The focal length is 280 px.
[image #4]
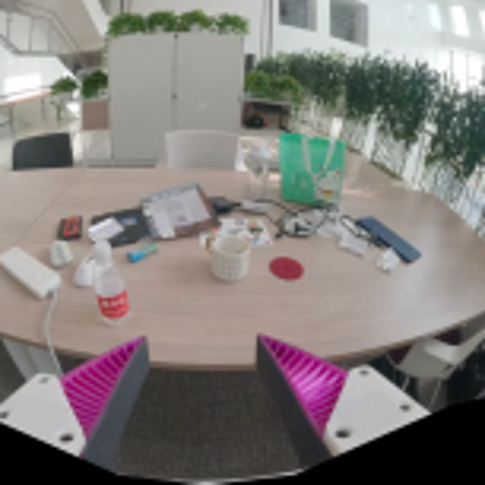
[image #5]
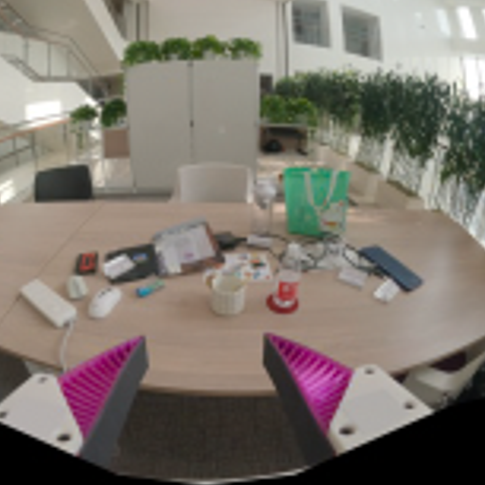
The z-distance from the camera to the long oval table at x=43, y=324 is 21.9 inches.
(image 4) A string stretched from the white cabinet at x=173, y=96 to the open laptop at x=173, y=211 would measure 96.8 inches.
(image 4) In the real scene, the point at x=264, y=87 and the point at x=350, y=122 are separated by 57.7 inches, point to point.
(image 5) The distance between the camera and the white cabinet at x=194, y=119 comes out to 114.1 inches.
